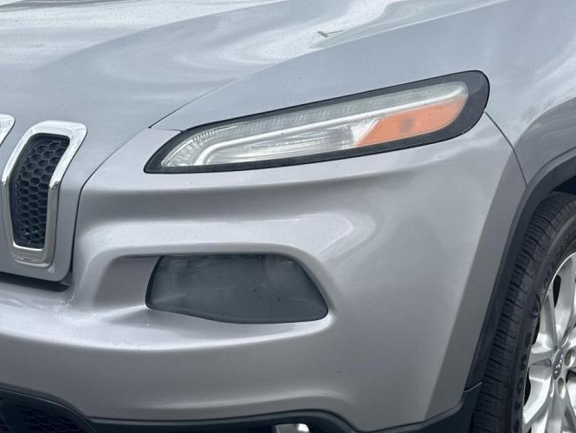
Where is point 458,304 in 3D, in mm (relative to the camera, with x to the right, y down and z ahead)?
(298, 153, 1742)

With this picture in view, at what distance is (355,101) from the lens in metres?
1.73

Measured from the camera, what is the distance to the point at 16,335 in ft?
5.48

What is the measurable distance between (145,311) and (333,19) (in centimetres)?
79

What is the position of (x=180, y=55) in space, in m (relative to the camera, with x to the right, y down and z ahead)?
(-0.21, -0.31, 1.94)

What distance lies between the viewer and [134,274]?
1.66 m

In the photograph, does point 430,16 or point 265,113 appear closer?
point 265,113

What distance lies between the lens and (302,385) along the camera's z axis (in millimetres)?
1632

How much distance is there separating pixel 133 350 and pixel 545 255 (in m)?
0.86

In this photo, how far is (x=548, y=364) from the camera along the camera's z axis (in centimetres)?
219

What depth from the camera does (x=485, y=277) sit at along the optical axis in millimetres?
1793

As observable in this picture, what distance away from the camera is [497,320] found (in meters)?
1.88

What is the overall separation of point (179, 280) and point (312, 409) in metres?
0.31

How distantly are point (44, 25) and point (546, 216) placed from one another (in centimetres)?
118

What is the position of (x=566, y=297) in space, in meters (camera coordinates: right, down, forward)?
(0.62, 0.18, 2.22)

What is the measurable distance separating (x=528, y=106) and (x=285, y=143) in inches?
20.8

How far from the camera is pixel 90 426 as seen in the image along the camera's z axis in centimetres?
167

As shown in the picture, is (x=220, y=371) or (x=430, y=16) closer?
(x=220, y=371)

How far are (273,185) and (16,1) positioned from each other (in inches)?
56.2

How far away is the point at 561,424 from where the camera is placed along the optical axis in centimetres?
229
